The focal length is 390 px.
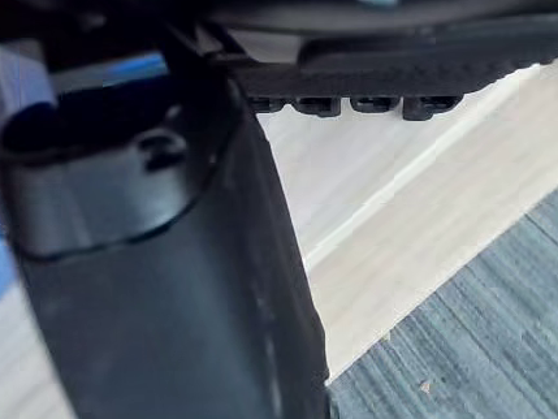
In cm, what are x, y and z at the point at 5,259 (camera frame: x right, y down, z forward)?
(-18.6, 3.4, 29.3)

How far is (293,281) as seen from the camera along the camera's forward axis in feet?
0.249

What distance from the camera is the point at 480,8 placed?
0.050m

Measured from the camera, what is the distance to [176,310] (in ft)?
0.182

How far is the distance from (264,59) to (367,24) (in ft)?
0.061

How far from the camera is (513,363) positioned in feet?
1.793

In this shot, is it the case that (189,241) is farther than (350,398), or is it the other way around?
(350,398)

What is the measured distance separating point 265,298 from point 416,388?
0.623 metres

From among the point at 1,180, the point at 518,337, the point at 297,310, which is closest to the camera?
the point at 1,180

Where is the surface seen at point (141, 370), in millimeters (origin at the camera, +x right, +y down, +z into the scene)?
(-19, 22, 58)

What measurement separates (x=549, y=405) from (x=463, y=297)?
17.3cm

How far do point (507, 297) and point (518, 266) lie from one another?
0.168 feet

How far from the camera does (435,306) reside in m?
0.611

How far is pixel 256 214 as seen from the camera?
6.5 cm

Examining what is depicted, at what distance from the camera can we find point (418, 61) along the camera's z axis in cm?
6.2

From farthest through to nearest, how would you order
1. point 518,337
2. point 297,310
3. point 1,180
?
point 518,337
point 297,310
point 1,180

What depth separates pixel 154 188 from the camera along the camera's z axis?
5.0 cm

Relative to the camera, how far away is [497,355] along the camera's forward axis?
557 millimetres

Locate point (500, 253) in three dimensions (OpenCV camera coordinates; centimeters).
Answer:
(34.8, 6.9, 59.2)

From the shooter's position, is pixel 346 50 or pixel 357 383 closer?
pixel 346 50

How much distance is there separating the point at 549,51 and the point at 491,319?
61.4cm

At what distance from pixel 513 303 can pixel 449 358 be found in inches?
4.97

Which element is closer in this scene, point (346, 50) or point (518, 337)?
point (346, 50)
